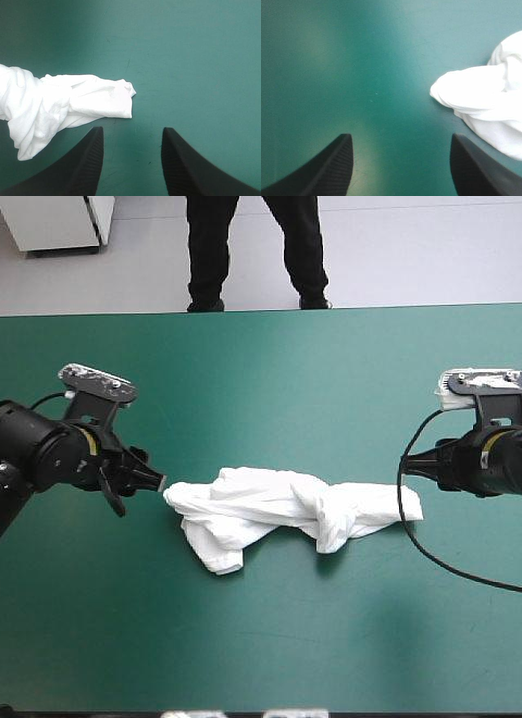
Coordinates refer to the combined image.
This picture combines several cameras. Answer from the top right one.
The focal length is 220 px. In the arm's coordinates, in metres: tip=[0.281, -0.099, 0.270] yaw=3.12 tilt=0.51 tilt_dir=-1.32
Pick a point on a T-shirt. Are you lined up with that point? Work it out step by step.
T-shirt: pixel (495, 111)
Going straight down, the gripper lands at: (423, 129)
Error right in the picture ≈ 0.092 m
Error up in the picture ≈ 0.022 m
Picture right, in the arm's axes = (cos(yaw), sin(yaw)) = (cos(3.12), sin(3.12)) = (-1.000, 0.022)
Picture up, in the arm's axes = (-sin(yaw), cos(yaw)) = (-0.022, -1.000)
Move = error right × picture right + error up × picture up = 0.092 × (-1.000, 0.022) + 0.022 × (-0.022, -1.000) = (-0.092, -0.020) m
New position = tip + move = (0.281, -0.099) + (-0.092, -0.020) = (0.189, -0.119) m
Distance to move = √((-0.092)² + (-0.020)²) = 0.094 m
Lined up (within 0.02 m)? 0.094 ≥ 0.02, so no
